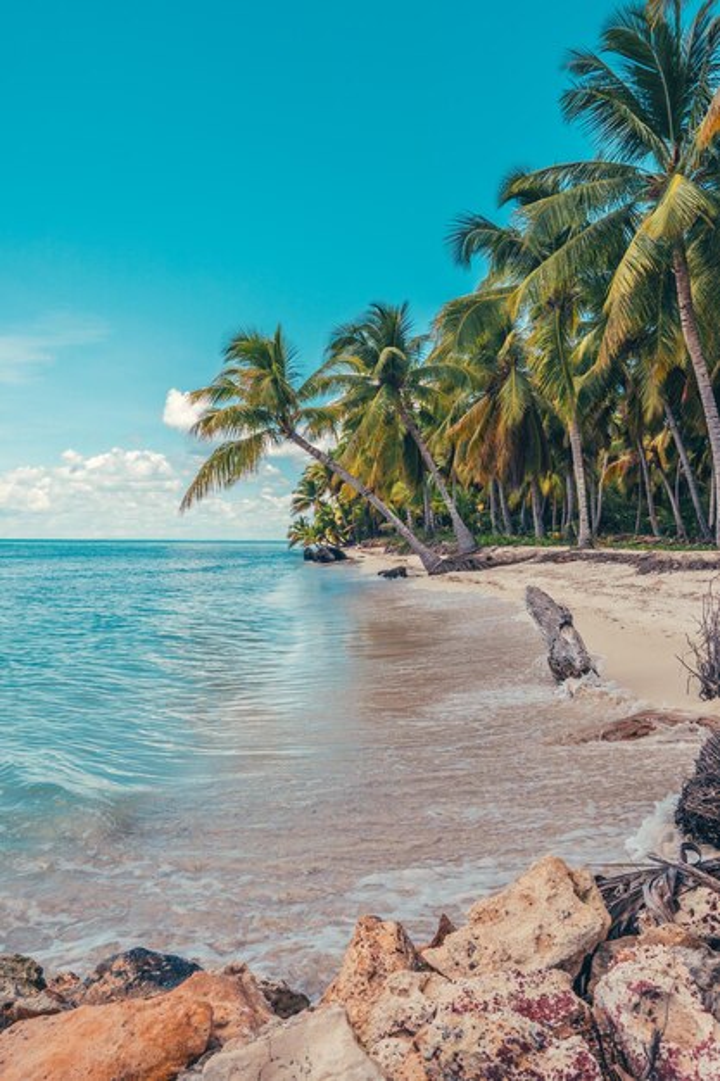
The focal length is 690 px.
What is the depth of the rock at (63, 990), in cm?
274.9
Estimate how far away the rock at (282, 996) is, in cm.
250.4
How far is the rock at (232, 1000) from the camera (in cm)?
226.6
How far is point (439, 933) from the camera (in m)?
2.650
